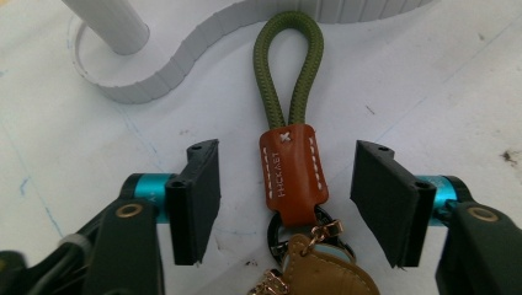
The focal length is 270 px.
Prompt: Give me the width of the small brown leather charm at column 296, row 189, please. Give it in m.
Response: 0.023 m

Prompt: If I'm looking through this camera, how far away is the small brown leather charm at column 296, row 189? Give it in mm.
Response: 102 mm

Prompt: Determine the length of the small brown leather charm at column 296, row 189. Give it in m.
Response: 0.039 m

